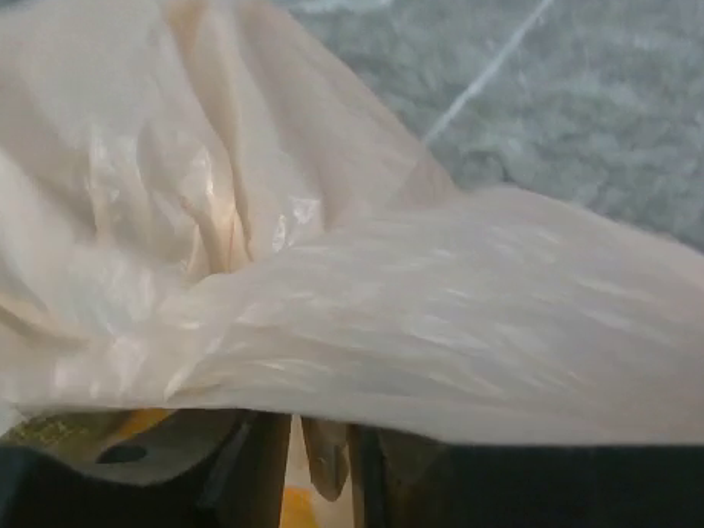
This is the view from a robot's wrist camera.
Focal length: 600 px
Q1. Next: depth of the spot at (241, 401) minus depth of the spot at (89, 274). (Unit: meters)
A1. -0.066 m

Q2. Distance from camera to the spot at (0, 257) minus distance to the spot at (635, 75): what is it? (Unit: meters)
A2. -0.107 m

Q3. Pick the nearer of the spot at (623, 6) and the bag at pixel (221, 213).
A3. the bag at pixel (221, 213)

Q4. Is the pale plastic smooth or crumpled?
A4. Crumpled, with folds and creases.

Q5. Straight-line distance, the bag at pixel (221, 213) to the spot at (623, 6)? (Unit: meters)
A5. 0.220 m

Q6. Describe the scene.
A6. A pale, creased sheet of thin plastic, likely a bag, fills much of the view. Dark gripper parts run along the bottom edge, with bits of yellow-orange visible around them. Behind is a mottled grey-green surface with a thin white line.

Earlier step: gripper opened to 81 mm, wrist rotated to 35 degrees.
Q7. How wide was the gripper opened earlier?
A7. The gripper was opened to 81 mm.

